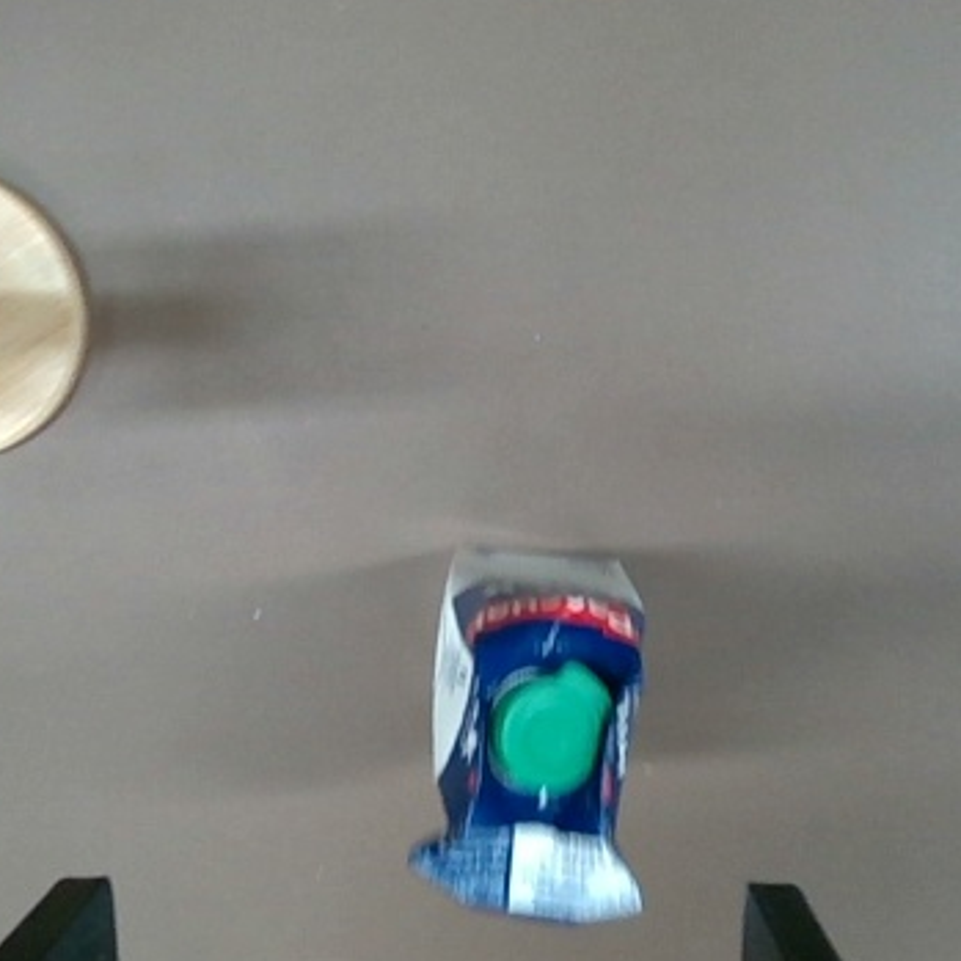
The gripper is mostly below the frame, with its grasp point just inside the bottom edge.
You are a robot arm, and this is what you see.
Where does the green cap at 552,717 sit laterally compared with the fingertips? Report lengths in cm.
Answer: 2.6 cm to the right
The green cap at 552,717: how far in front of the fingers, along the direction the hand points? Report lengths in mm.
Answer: 135 mm
